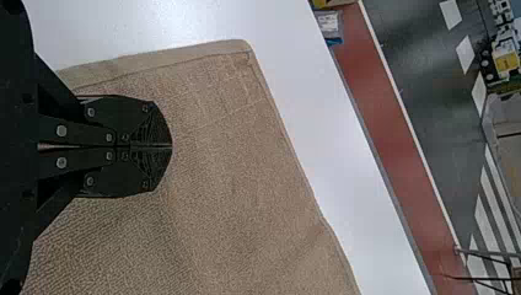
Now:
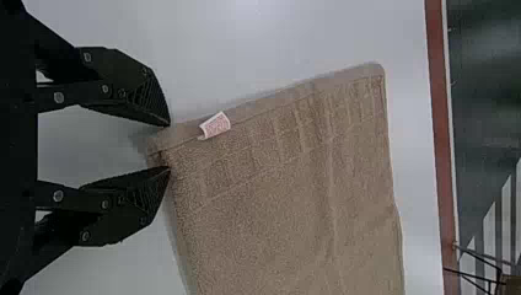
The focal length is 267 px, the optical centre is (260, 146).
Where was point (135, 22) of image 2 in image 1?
out of view
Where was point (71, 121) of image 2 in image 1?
out of view
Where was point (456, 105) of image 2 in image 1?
[411, 110]
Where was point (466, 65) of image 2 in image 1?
[408, 73]
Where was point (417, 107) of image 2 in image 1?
[327, 92]
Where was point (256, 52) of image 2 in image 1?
out of view
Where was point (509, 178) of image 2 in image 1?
[483, 169]
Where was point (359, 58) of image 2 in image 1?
[215, 34]
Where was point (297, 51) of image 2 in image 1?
[89, 22]
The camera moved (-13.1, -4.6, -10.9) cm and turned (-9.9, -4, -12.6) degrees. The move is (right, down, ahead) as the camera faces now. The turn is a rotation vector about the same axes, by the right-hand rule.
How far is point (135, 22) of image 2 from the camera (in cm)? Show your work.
Same point in image 1: out of view, so can't triangulate
Estimated depth ≈ 20.1 cm
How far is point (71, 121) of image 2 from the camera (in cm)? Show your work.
Same point in image 1: out of view, so can't triangulate
Estimated depth ≈ 18.6 cm
